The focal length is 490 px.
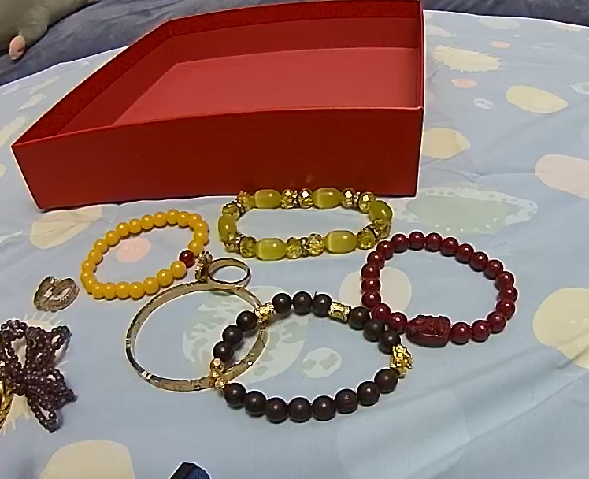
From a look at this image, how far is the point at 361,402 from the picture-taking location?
15.7 cm

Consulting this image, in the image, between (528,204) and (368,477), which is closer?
(368,477)

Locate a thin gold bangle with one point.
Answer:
(194, 336)

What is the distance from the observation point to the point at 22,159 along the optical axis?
265mm

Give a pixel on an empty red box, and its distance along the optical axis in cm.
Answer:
[218,158], 25.2 cm

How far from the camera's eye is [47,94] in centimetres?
50.5

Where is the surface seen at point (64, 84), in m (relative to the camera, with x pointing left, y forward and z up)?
(0.280, 0.520, 0.192)

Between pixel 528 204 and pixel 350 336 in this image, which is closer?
pixel 350 336

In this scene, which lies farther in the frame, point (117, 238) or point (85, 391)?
point (117, 238)

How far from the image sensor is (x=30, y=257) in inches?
10.27

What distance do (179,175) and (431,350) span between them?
0.539 ft

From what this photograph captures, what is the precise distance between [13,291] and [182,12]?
0.892 meters

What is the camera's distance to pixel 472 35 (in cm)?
45.9

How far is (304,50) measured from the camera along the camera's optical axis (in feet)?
1.444

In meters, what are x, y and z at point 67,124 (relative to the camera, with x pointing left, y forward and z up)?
(0.163, 0.314, 0.086)

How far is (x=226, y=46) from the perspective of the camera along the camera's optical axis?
448mm

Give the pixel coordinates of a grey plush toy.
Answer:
(33, 5)

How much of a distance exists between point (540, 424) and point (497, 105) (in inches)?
9.72

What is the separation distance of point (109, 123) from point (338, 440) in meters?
0.317

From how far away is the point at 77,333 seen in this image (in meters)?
0.208
